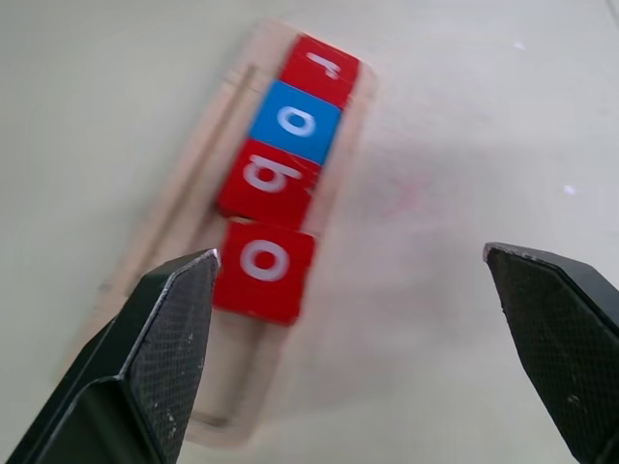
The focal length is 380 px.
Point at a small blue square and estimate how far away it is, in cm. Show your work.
Location: (295, 121)
Edge pixels: (261, 107), (332, 138)
Span in pixels = sqrt((332 - 261)^2 + (138 - 107)^2) = 77 px
Physical span: about 3.1 cm
Depth = focal length * physical span / span in pixels = 380 * 3.1 / 77 = 15.3 cm
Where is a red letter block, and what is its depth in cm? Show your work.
Location: (265, 258)
Edge pixels: (252, 316), (273, 227)
Span in pixels = sqrt((273 - 252)^2 + (316 - 227)^2) = 91 px
Physical span: about 3.2 cm
Depth = focal length * physical span / span in pixels = 380 * 3.2 / 91 = 13.4 cm
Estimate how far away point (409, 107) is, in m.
0.179
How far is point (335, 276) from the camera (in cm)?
13.8
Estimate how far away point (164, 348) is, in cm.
6.7
